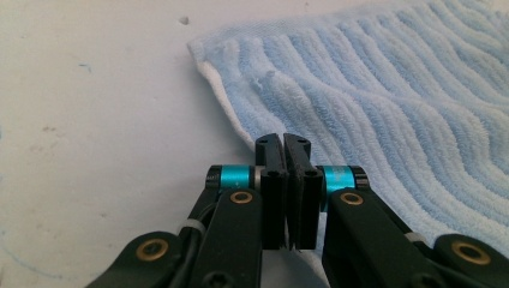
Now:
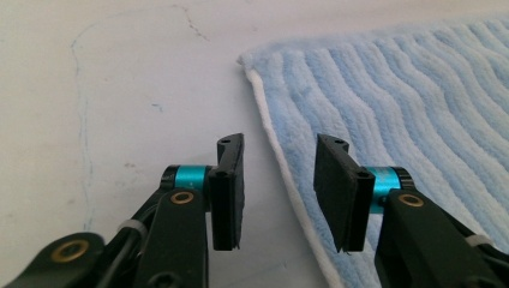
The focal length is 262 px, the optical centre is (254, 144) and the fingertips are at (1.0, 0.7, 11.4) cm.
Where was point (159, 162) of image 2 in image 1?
[85, 125]
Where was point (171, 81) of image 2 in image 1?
[103, 41]
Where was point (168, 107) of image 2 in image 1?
[99, 67]
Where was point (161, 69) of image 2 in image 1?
[92, 29]
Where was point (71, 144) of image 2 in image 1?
out of view
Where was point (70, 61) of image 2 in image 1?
out of view
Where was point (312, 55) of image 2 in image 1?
[271, 44]
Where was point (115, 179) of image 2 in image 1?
[31, 144]
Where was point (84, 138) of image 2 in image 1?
out of view
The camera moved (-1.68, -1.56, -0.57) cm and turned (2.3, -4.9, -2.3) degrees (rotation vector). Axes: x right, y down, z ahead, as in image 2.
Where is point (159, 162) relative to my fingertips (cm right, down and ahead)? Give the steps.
Same point in image 1: (85, 125)
Lens distortion: small
With the camera's turn undone = (85, 125) rotated by (-2.3, 4.9, 2.3) degrees = (116, 130)
Disparity in x = 116 - 159 = -43 px
Pixels from centre = 116 - 254 = -138 px
Depth = (focal length * move right - pixels from centre * move ahead) / disparity = (262 * (-1.68) - (-138) * (-0.57)) / (-43) = (-440.16 - 78.66) / (-43) = -518.82 / (-43) = 12.1 cm
Right of the camera = (x - centre x) * depth / focal length = (159 - 254) * 12.1 / 262 = -4.4 cm
Down from the camera = (y - centre y) * depth / focal length = (162 - 144) * 12.1 / 262 = 0.8 cm
Offset = (right, down, depth) - fingertips = (-4.4, 0.8, 12.1) - (1.0, 0.7, 11.4) = (-5.4, 0.1, 0.7) cm
Between the fingers? no
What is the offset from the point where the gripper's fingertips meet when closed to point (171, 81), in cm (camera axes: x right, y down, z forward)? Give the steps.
Same point in image 1: (103, 41)
Lens distortion: small
With the camera's turn undone = (103, 41) rotated by (-2.3, 4.9, 2.3) degrees = (137, 52)
Disparity in x = 137 - 171 = -34 px
Pixels from centre = 137 - 254 = -117 px
Depth = (focal length * move right - pixels from centre * move ahead) / disparity = (262 * (-1.68) - (-117) * (-0.57)) / (-34) = (-440.16 - 66.69) / (-34) = -506.85 / (-34) = 14.9 cm
Right of the camera = (x - centre x) * depth / focal length = (171 - 254) * 14.9 / 262 = -4.7 cm
Down from the camera = (y - centre y) * depth / focal length = (81 - 144) * 14.9 / 262 = -3.6 cm
Offset = (right, down, depth) - fingertips = (-4.7, -3.6, 14.9) - (1.0, 0.7, 11.4) = (-5.7, -4.3, 3.5) cm
Between the fingers? no
